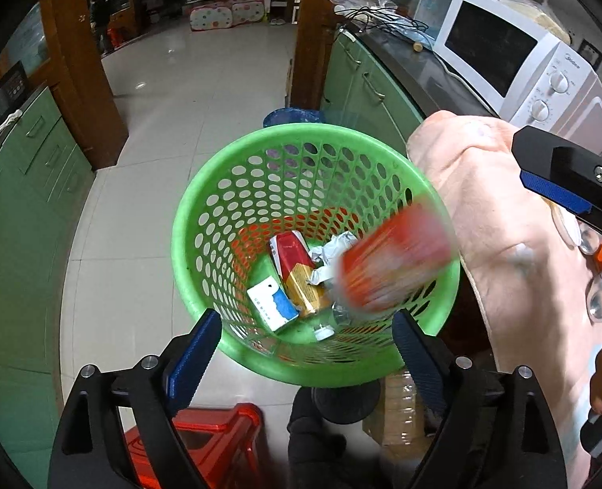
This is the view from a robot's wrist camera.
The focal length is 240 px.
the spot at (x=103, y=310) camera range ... 77.1cm.
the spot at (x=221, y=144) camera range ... 120.3cm.
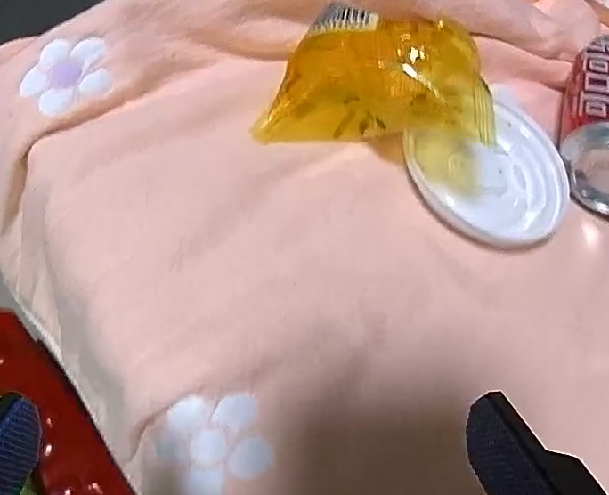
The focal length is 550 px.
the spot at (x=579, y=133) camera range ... 26.0cm.
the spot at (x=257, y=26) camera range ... 26.9cm.
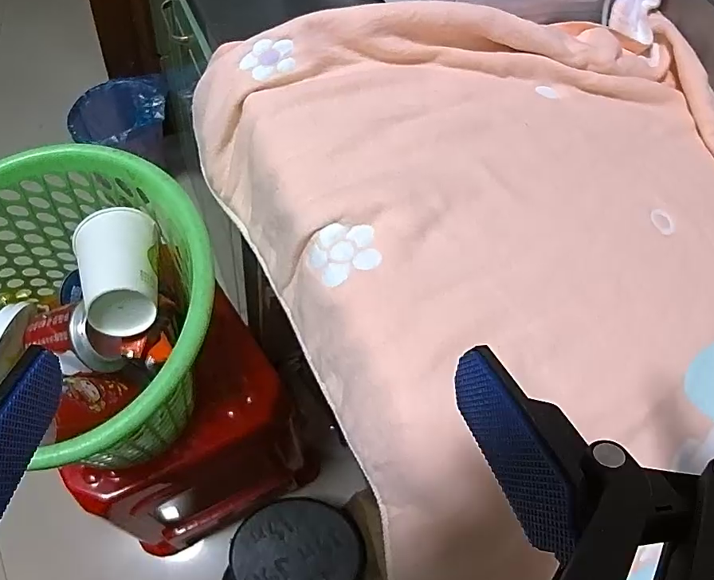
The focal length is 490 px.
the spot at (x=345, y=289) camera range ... 28.5cm.
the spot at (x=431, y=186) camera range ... 32.4cm.
